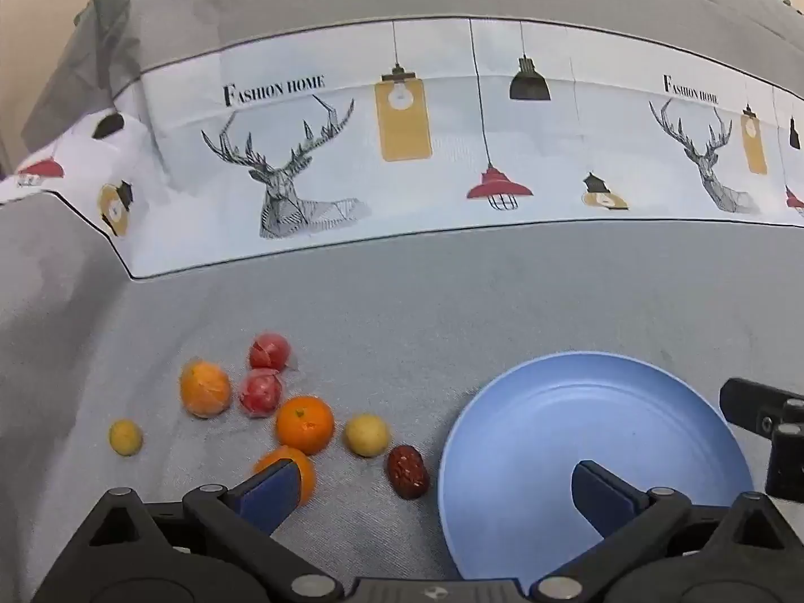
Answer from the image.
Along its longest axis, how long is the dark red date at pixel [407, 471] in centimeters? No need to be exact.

3 cm

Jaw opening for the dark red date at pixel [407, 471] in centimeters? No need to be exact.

2 cm

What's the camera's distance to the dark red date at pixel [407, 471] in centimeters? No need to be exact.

24 cm

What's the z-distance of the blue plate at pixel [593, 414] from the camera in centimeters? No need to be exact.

27 cm

